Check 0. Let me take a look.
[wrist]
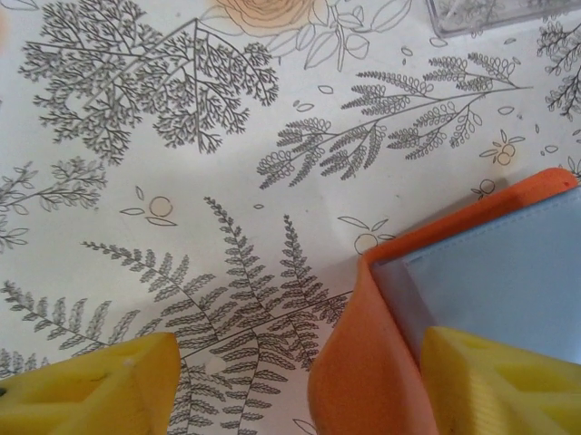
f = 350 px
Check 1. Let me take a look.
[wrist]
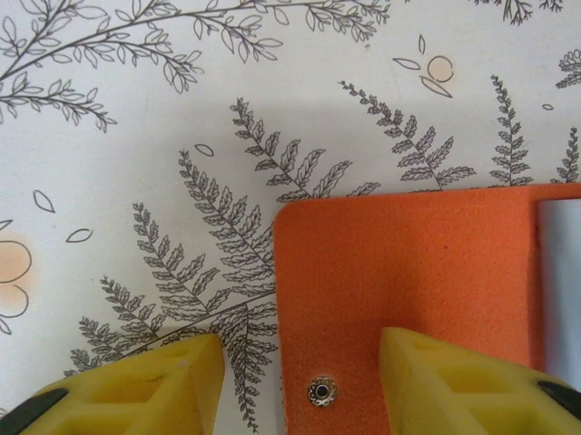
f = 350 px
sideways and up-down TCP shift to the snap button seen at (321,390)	right 0.6 cm; down 1.3 cm
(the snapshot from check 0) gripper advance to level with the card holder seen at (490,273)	1.9 cm
